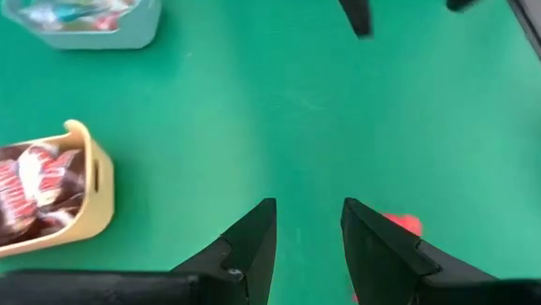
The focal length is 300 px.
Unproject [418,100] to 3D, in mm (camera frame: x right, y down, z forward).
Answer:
(159, -56, 325)

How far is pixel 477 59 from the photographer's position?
0.342 metres

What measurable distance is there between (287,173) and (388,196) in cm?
9.9

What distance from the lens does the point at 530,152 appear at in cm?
29.5

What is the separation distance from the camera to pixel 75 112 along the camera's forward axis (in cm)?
34.2

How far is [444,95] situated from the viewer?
0.326 meters

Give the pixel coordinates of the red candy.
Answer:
(409, 223)

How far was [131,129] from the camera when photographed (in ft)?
1.082

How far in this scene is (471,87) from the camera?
32.8cm

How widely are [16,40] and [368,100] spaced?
1.461 feet

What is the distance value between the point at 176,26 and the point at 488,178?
0.390 m

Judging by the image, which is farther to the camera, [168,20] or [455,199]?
[168,20]

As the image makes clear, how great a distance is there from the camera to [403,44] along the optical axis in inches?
14.00

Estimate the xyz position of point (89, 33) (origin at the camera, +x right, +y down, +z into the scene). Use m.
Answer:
(-0.203, -0.133, 0.341)

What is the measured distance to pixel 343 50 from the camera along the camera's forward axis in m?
0.357

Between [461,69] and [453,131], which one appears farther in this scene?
[461,69]

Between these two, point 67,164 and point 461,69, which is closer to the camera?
point 67,164

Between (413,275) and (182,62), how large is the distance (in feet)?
1.174
